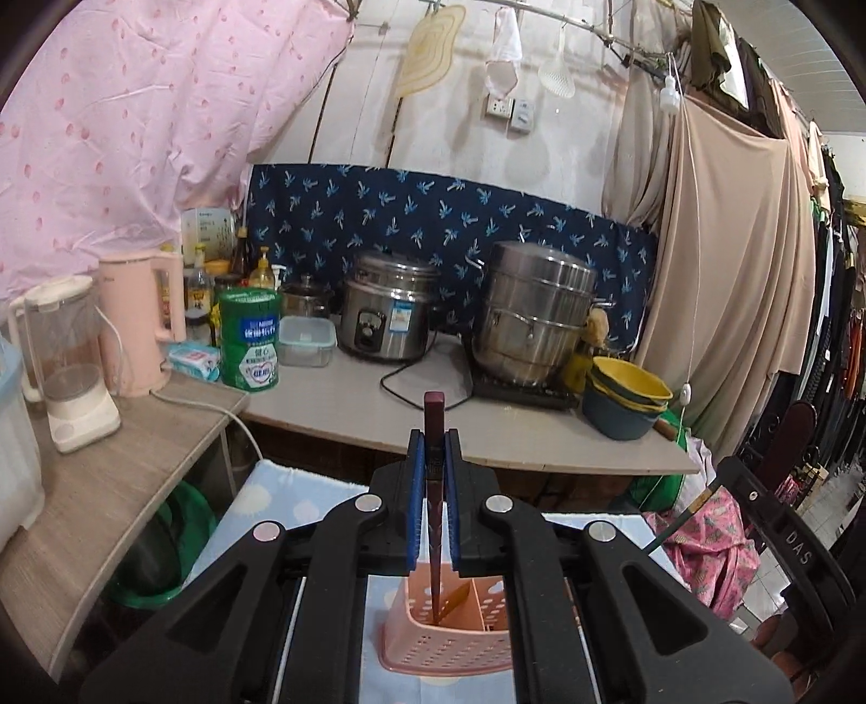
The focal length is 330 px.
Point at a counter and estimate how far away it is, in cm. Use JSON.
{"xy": [514, 428], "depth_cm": 67.6}
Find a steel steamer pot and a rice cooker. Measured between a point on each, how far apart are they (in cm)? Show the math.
Steel steamer pot: at (536, 320), depth ~ 69.8 cm
Rice cooker: at (387, 314), depth ~ 77.6 cm
Gap in the image plane ~ 33.2 cm
Depth gap = 77.6 - 69.8 = 7.8 cm
Straight-line distance = sqrt(gap in the image plane**2 + depth gap**2) = sqrt(33.2**2 + 7.8**2) = 34.1 cm
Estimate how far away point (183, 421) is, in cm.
40.4
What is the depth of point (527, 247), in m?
0.695
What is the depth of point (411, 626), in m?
0.166
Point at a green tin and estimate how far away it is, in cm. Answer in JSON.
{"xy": [250, 339], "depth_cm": 53.7}
